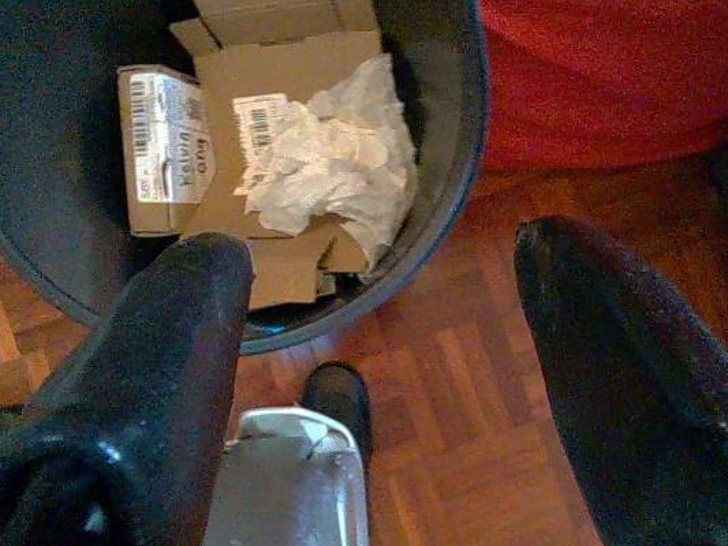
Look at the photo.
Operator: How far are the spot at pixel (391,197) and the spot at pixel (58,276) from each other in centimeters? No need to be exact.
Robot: about 21 centimetres
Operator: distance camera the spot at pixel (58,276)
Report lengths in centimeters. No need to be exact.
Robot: about 33 centimetres
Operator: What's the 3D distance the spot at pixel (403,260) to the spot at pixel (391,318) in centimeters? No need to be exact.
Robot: about 27 centimetres
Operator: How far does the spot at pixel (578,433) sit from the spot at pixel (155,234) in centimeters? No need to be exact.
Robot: about 38 centimetres
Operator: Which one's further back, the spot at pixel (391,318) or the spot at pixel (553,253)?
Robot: the spot at pixel (391,318)
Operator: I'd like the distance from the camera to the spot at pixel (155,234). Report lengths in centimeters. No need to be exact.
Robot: about 40 centimetres
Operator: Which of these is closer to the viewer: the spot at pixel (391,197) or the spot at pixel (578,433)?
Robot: the spot at pixel (578,433)
